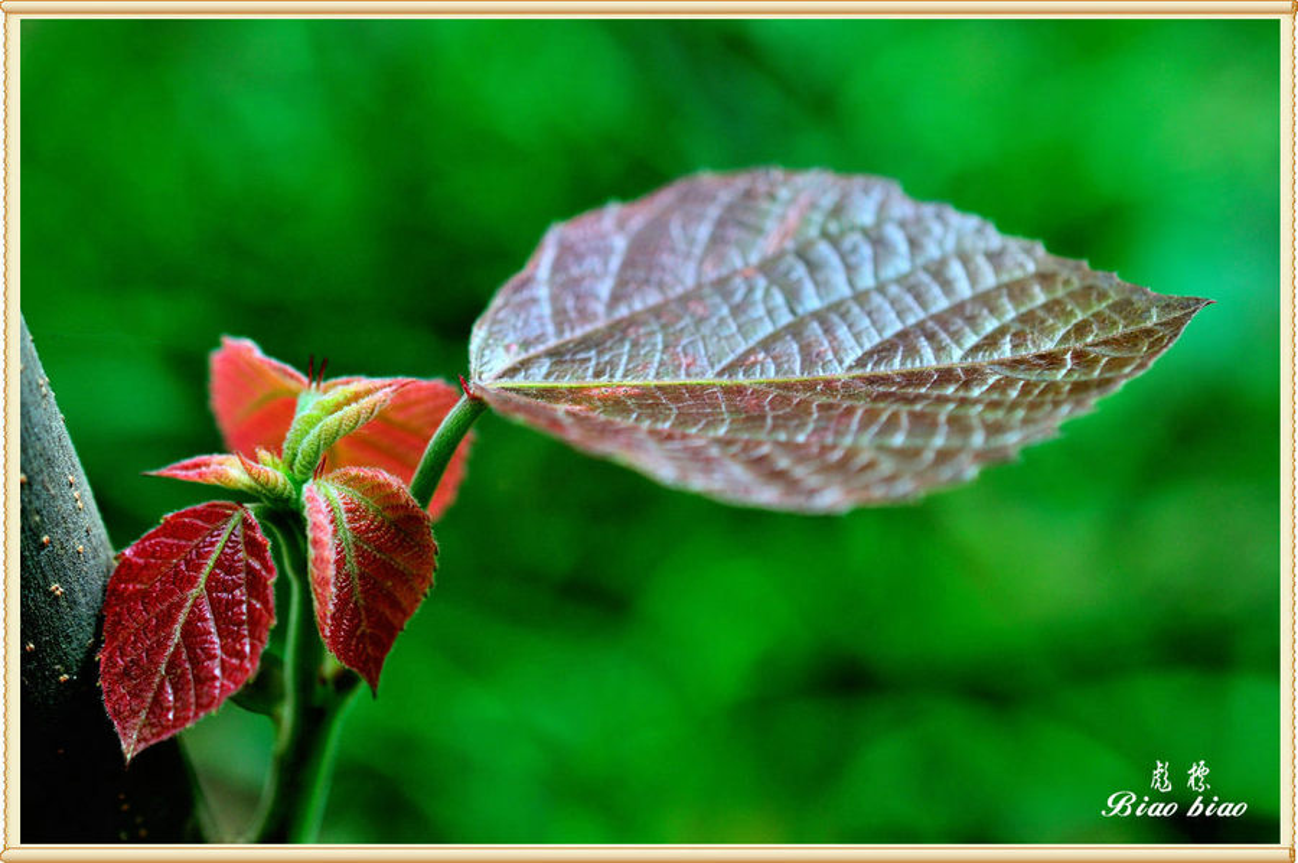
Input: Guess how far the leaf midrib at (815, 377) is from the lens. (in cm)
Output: Roughly 15.2 cm.
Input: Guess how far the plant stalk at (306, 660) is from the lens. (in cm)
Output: Roughly 14.1 cm.
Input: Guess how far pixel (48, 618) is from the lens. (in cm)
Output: Roughly 12.9 cm.
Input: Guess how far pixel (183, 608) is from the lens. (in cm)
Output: Roughly 13.3 cm.
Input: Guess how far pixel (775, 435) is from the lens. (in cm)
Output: Roughly 14.1 cm.
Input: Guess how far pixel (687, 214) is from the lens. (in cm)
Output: Roughly 18.4 cm.
